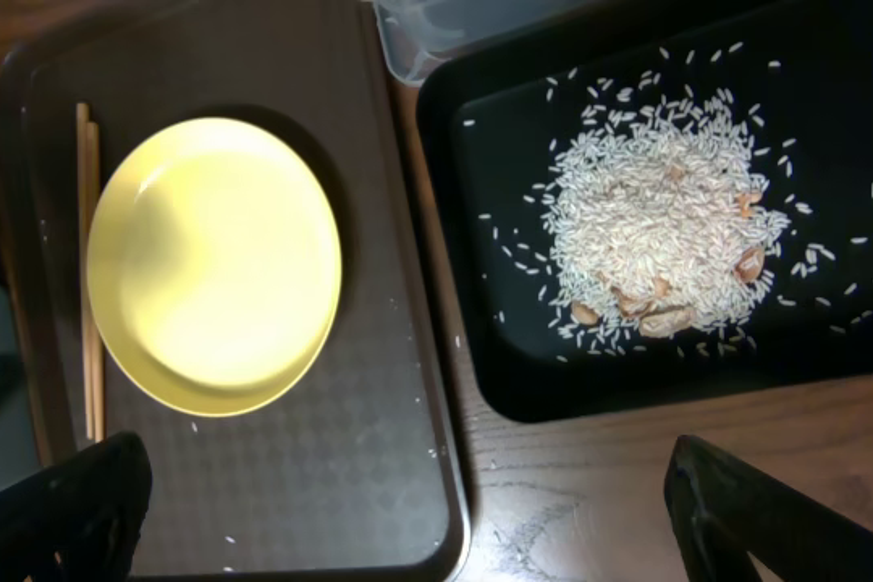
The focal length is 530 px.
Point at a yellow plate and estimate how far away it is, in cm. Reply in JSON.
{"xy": [214, 253], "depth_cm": 34.8}
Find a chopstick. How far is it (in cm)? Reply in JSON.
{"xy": [88, 131], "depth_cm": 36.6}
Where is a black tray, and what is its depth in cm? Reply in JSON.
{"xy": [843, 96], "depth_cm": 24.8}
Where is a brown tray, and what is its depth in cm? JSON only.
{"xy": [317, 477], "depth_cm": 33.3}
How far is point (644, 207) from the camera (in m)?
0.274
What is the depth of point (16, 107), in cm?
38.8
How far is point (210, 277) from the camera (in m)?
0.349
